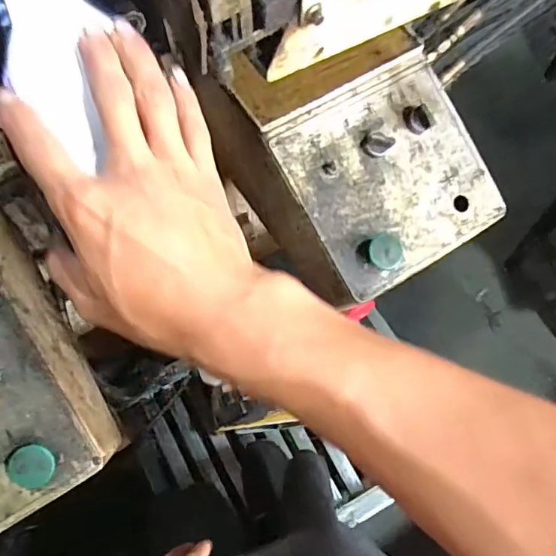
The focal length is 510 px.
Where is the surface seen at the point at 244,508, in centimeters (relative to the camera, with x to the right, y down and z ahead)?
(-6.3, 43.6, 97.3)

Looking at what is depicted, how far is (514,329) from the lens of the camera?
4.376 ft

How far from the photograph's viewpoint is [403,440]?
0.672 ft

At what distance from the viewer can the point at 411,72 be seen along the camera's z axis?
0.615 meters

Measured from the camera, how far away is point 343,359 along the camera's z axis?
223mm

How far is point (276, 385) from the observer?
0.225 metres

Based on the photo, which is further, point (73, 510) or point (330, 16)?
point (73, 510)

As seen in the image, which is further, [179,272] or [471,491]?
[179,272]

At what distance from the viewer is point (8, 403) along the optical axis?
501 millimetres

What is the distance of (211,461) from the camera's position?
0.993m

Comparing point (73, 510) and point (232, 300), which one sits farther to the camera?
point (73, 510)

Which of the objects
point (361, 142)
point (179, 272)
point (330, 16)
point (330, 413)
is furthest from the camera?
point (361, 142)

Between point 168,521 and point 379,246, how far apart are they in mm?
722

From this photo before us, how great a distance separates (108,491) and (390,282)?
2.384 ft

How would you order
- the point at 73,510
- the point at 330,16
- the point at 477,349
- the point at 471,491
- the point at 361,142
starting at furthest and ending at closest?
the point at 477,349 → the point at 73,510 → the point at 361,142 → the point at 330,16 → the point at 471,491

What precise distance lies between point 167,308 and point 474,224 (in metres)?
0.487

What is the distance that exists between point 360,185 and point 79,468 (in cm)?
42.3

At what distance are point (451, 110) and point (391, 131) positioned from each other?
3.21 inches

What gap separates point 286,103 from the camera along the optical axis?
0.587m

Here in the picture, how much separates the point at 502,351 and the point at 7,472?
3.883 ft

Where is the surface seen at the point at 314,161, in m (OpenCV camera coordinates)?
(0.041, -0.131, 0.582)

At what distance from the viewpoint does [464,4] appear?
0.652 metres

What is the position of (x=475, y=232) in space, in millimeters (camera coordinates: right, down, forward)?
(240, -55, 626)
